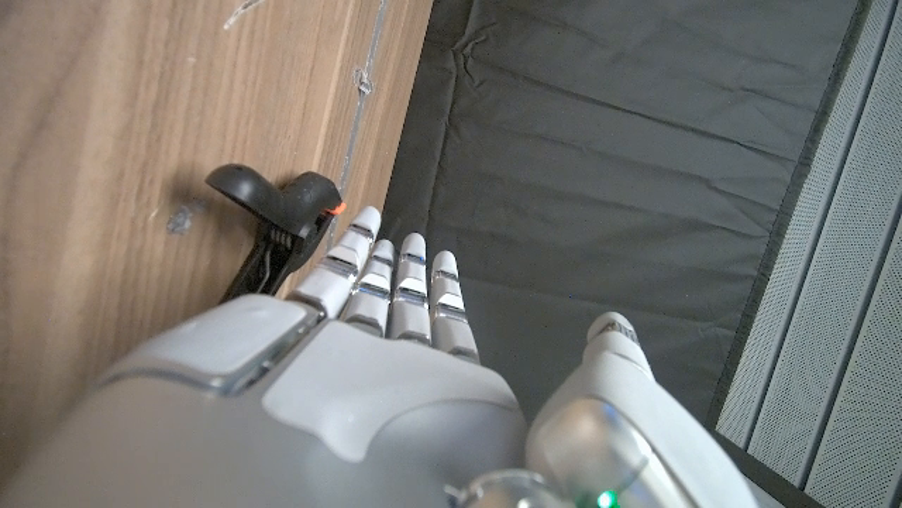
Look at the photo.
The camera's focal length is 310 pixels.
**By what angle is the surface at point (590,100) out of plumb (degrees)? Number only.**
1

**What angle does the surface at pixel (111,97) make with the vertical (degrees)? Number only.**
90

